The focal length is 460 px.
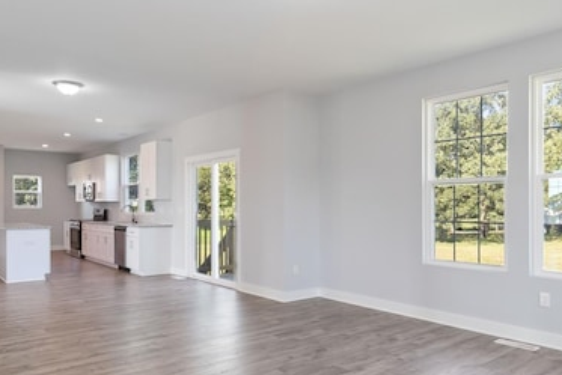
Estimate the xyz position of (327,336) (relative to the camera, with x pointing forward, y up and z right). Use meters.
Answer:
(4.18, -1.37, 0.42)

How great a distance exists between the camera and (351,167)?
225 inches

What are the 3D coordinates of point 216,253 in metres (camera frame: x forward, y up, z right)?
(7.24, -1.06, -1.04)

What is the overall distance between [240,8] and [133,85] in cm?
263

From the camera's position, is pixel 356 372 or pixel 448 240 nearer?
pixel 356 372

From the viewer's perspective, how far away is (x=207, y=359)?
138 inches

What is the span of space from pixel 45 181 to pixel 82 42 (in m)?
9.02

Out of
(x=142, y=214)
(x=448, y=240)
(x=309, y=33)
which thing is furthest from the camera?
(x=142, y=214)

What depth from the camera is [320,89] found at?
5855mm

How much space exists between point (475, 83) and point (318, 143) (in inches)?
83.8

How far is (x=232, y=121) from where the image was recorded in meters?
6.79

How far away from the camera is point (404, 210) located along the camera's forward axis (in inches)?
201

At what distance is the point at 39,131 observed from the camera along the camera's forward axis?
880 centimetres

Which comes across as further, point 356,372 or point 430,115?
point 430,115

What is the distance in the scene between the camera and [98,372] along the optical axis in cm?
318

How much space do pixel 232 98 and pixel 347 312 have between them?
3200 millimetres

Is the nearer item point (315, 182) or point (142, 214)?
point (315, 182)

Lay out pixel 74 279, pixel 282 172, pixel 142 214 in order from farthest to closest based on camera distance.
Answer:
pixel 142 214
pixel 74 279
pixel 282 172

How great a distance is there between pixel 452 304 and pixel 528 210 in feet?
3.88

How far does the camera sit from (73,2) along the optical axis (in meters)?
3.31

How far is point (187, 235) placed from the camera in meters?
7.81

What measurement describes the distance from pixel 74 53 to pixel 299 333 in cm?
343

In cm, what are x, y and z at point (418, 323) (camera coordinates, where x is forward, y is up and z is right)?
(471, -139, 139)
